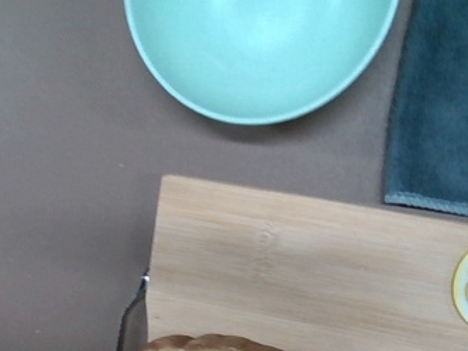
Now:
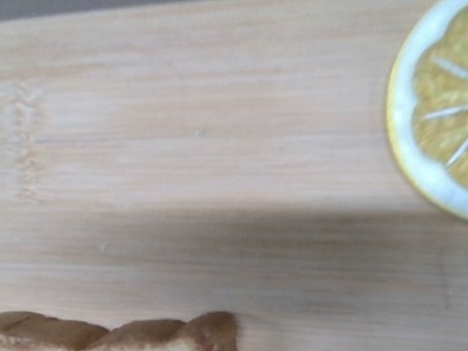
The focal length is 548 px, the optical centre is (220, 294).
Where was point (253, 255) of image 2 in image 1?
[376, 330]
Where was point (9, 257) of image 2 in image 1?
[238, 307]
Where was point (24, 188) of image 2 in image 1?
[257, 274]
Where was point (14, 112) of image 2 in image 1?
[262, 235]
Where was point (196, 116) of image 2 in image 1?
[362, 260]
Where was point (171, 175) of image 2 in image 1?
[342, 284]
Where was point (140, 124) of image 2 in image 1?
[331, 257]
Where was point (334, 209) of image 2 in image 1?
[421, 316]
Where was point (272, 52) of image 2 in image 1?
[406, 240]
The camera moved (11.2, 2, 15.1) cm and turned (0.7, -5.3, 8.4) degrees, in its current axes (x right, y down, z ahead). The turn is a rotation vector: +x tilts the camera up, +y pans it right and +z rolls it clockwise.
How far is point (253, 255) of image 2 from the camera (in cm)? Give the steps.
In image 1: (376, 330)
Lens distortion: small
Corrected for the turn = (376, 330) rotated by (-0.7, 5.3, -8.4) degrees = (437, 310)
Parallax in x = 437 - 253 = 184 px
Pixels from centre = 437 - 220 = 217 px
Depth = (focal length * move right - pixels from centre * move ahead) / parallax = (548 * 11.2 - 217 * 15.1) / 184 = (6137.6 - 3276.7) / 184 = 2860.9 / 184 = 15.5 cm
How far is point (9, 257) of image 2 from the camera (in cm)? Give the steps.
In image 1: (238, 307)
Lens distortion: small
Corrected for the turn = (238, 307) rotated by (-0.7, 5.3, -8.4) degrees = (291, 307)
Parallax in x = 291 - 9 = 282 px
Pixels from centre = 291 - 220 = 71 px
Depth = (focal length * move right - pixels from centre * move ahead) / parallax = (548 * 11.2 - 71 * 15.1) / 282 = (6137.6 - 1072.1) / 282 = 5065.5 / 282 = 18.0 cm
